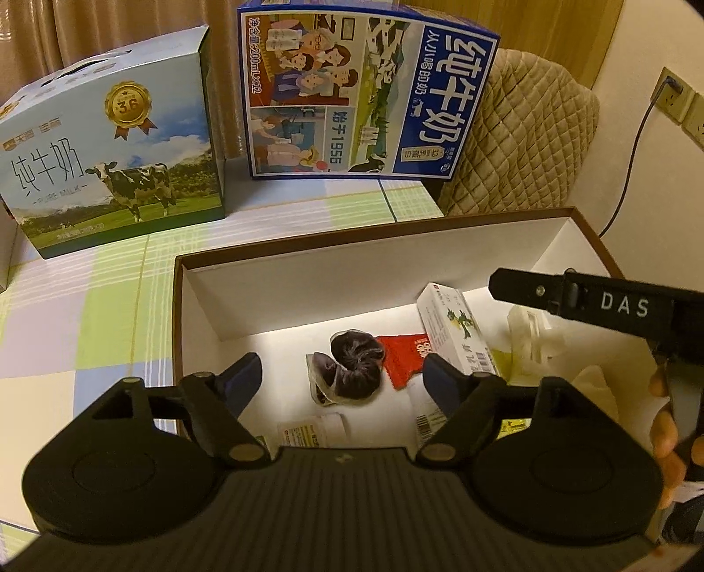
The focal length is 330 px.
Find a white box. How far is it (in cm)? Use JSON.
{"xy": [453, 332], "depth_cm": 24.5}
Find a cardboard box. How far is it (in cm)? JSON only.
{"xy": [350, 88], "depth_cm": 31.4}
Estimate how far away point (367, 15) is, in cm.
24.5
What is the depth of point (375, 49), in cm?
27.6
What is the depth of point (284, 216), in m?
0.374
